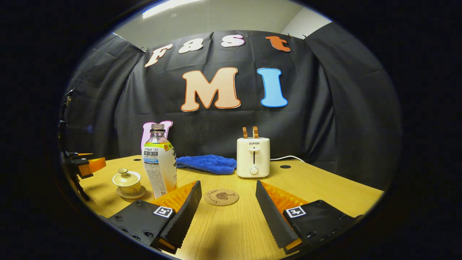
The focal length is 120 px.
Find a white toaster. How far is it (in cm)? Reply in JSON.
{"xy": [252, 168], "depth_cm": 42.5}
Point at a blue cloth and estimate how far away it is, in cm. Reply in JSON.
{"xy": [220, 165], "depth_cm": 53.5}
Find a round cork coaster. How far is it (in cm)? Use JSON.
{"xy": [218, 197], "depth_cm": 29.2}
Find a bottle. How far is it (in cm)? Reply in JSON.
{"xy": [159, 154], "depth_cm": 17.2}
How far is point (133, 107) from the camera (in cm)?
76.8
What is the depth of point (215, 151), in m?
0.76
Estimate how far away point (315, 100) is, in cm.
65.8
